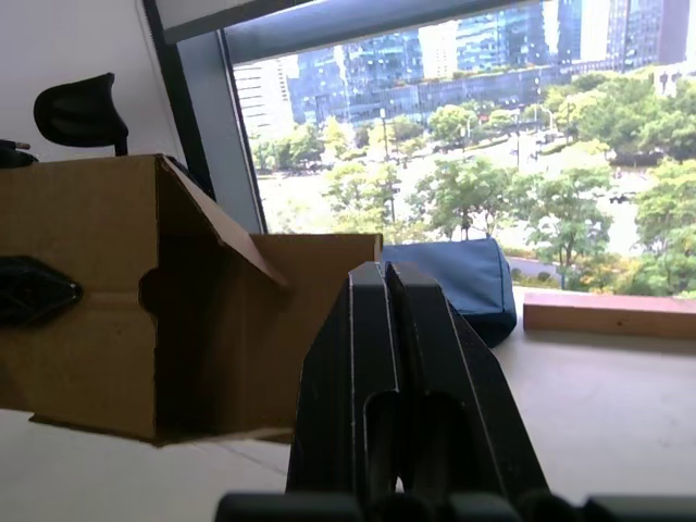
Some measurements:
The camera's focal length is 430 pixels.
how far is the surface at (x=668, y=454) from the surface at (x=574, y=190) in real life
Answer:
Approx. 77.6 centimetres.
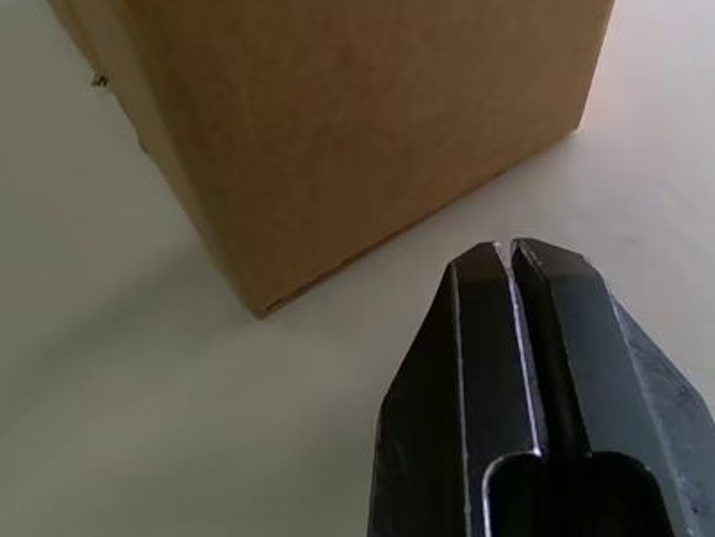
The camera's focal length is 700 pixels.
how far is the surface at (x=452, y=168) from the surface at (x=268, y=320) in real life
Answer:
Approx. 3.7 centimetres.
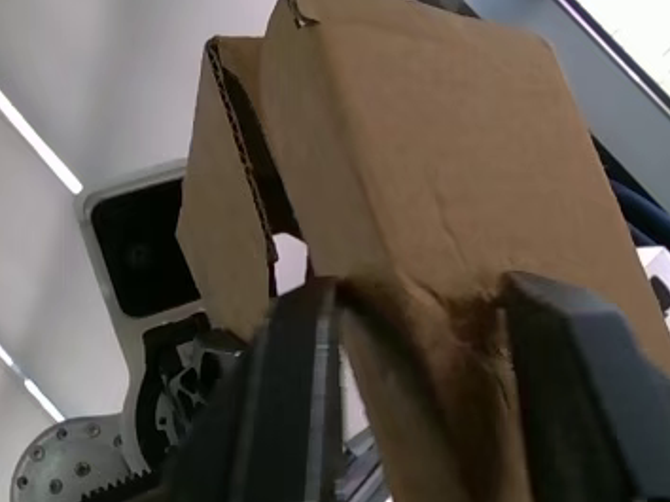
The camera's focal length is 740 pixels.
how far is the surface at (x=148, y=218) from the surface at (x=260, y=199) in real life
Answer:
Approx. 10.4 centimetres.
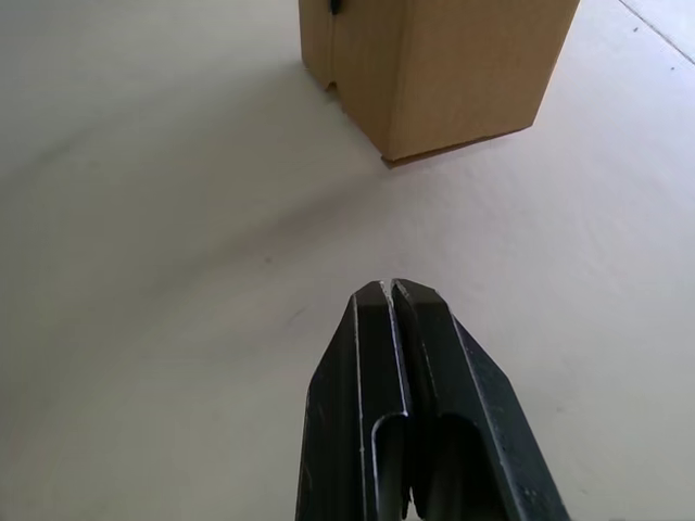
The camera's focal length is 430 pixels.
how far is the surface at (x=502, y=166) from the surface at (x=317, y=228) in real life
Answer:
Approx. 9.1 centimetres.
